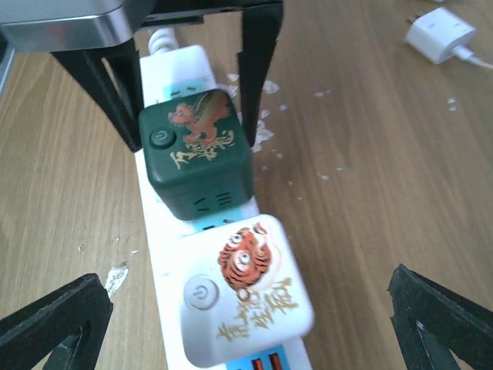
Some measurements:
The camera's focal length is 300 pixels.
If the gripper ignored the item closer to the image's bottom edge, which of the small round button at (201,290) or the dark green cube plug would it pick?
the dark green cube plug
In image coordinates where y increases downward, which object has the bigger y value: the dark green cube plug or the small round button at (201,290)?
the small round button
